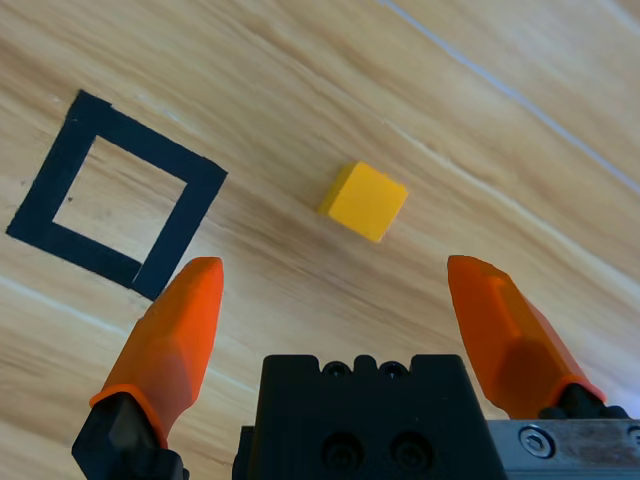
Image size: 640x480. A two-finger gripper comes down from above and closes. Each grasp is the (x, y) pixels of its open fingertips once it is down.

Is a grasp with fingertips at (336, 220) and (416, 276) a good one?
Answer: No

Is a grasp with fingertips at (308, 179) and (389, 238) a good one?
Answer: Yes

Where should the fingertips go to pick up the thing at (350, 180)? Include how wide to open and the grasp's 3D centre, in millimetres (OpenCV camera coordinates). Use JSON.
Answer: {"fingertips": [[343, 246], [369, 155]], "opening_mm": 65, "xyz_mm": [25, -33, 271]}

